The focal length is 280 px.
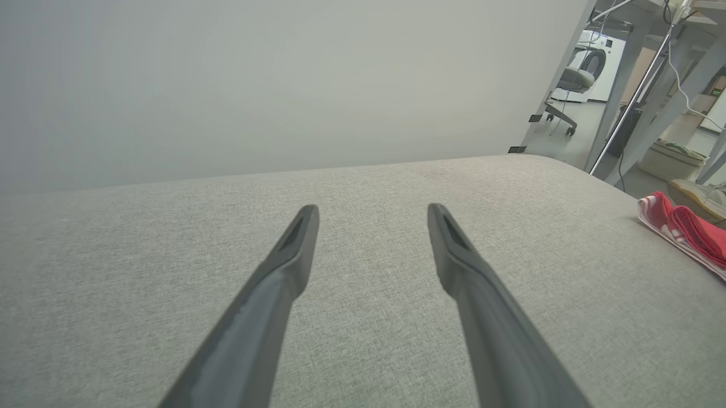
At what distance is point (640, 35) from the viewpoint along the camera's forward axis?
0.95m

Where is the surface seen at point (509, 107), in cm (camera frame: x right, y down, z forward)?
(36.8, -21.7, 68.5)

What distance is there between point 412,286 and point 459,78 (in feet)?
1.73

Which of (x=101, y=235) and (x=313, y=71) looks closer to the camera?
(x=101, y=235)

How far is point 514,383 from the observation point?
0.05 metres

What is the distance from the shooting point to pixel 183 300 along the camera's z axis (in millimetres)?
176

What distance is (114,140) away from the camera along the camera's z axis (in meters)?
0.46

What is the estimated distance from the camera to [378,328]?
0.18 metres

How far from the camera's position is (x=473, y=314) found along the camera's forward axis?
0.219 ft

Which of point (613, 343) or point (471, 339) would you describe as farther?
point (613, 343)

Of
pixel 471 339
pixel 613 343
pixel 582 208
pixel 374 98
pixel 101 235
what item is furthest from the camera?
pixel 374 98

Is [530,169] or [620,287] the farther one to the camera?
[530,169]

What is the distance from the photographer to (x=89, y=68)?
390mm

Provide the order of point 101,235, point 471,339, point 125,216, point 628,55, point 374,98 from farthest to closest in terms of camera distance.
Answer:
point 628,55 > point 374,98 > point 125,216 > point 101,235 > point 471,339

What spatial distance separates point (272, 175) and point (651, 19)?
1417mm

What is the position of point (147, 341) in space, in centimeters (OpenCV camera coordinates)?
(-12.3, 8.4, 15.3)

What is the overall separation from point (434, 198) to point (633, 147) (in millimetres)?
1074

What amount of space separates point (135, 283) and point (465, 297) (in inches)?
8.41

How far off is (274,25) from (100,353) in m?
0.46

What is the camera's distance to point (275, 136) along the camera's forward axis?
54.0 centimetres

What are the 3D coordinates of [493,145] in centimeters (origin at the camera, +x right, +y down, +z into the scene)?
(35.5, -13.3, 74.2)

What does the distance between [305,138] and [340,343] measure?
0.46 m

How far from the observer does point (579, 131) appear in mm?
2200
